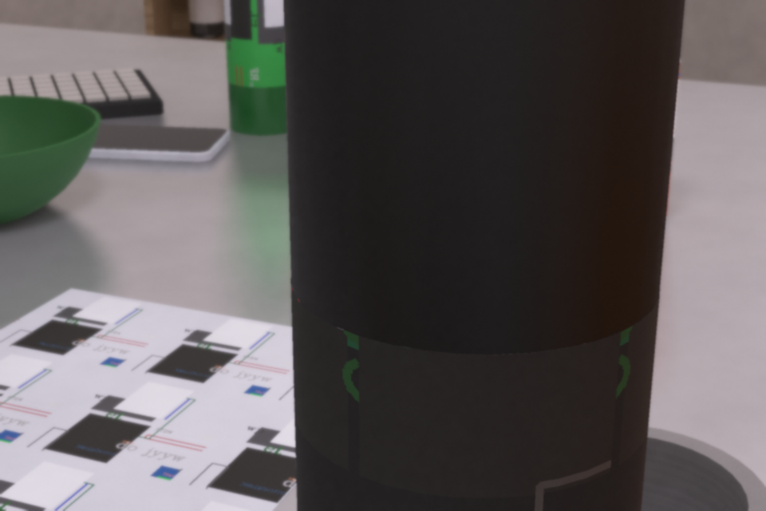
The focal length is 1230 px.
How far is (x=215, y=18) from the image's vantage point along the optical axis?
8.213 ft

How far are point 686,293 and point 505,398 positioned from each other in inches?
17.89

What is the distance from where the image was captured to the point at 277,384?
0.584 metres

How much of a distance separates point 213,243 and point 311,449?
0.486 meters

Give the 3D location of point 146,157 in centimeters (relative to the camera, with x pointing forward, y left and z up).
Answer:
(93.1, 17.9, 7.4)

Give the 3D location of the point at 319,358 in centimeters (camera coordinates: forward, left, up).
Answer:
(27.6, 1.4, -2.3)

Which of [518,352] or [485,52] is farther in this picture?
[518,352]

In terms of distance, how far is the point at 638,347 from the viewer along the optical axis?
274 millimetres

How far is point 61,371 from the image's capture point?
59.6cm

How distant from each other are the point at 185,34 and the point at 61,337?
78.94 inches

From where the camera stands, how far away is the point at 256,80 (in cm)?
98.5

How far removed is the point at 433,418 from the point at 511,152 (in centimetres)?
6.1

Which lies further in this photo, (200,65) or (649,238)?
(200,65)

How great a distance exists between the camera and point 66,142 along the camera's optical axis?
767mm

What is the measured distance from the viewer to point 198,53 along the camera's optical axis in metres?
1.313

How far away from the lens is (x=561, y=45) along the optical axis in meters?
0.234
